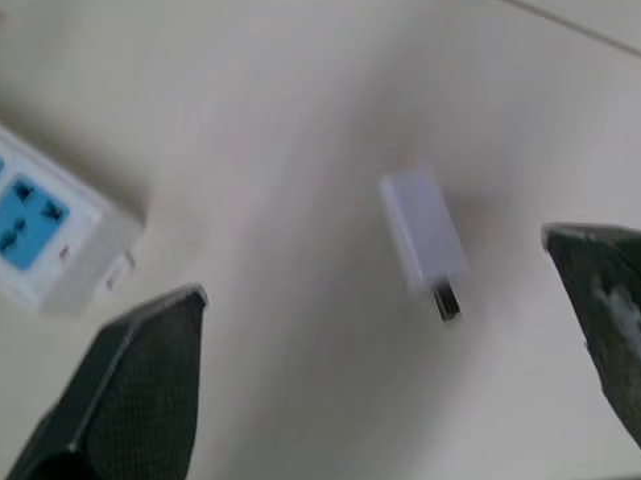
**Looking at this photo, what's the depth of the spot at pixel (114, 433) (inches)? Format: JSON**
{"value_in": 2.5}

**Guess how far the charger at (422, 240) is from the lens. Use inches. Format: JSON**
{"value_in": 8.8}

**Which is further into the scene, the spot at pixel (25, 305) or the spot at pixel (396, 57)? Format: JSON**
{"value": "spot at pixel (396, 57)"}

**Could you tell me how far apart the spot at pixel (379, 303) and the charger at (422, 240) really are (inches)? Format: JSON**
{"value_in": 1.3}

**Which has more distance from the camera: the spot at pixel (451, 40) or the spot at pixel (24, 244)? Format: JSON**
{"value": "spot at pixel (451, 40)"}

**the depth at the spot at pixel (379, 303) (inches)? Format: JSON**
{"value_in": 8.5}

**How far off is the spot at pixel (135, 268) from whoever took this picture (inches)? Format: JSON**
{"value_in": 9.0}

